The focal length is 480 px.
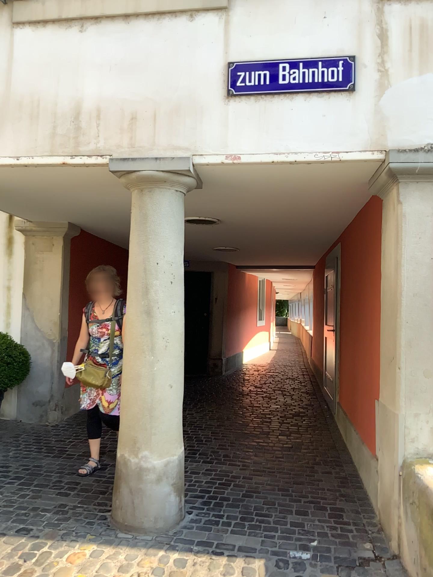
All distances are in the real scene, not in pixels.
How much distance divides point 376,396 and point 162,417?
139 centimetres

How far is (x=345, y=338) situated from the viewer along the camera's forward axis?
495 cm

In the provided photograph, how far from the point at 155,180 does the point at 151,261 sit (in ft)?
1.62

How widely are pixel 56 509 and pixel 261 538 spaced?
1.32m

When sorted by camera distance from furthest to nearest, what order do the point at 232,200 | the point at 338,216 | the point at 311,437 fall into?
the point at 311,437, the point at 338,216, the point at 232,200

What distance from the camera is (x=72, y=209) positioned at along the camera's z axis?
4254mm

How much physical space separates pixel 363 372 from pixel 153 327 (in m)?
1.98

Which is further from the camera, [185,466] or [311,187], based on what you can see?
[185,466]

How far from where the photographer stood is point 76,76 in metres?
3.06

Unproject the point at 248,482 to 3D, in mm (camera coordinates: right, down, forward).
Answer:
(231, 1471, 3637)

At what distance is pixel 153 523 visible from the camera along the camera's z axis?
2832 mm

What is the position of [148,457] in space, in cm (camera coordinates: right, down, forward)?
(-41, 101, 287)

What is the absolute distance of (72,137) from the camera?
3041 mm

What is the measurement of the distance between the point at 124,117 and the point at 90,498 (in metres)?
2.52

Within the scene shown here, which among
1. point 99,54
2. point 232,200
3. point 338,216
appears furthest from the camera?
point 338,216

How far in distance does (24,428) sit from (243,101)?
12.1 ft

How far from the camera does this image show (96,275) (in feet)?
12.7

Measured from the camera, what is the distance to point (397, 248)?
108 inches

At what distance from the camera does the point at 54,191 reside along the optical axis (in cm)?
371

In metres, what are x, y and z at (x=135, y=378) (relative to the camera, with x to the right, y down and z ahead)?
(-0.50, 0.56, 2.96)

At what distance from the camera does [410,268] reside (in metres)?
2.68

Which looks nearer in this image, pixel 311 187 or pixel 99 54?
pixel 99 54
